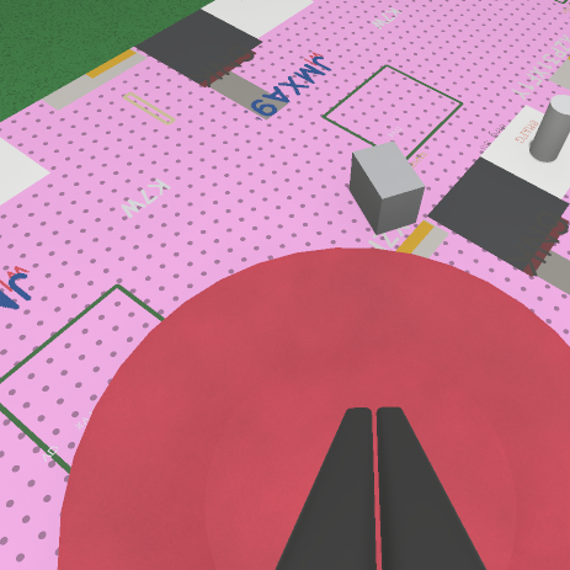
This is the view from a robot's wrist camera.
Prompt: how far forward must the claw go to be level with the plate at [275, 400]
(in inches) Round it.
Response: 3 inches.

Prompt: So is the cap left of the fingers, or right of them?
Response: Right.

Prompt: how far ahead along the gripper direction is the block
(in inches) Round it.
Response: 5 inches.

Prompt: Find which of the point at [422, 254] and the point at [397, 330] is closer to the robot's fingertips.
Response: The point at [397, 330].

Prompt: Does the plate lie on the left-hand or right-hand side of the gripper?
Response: Left.

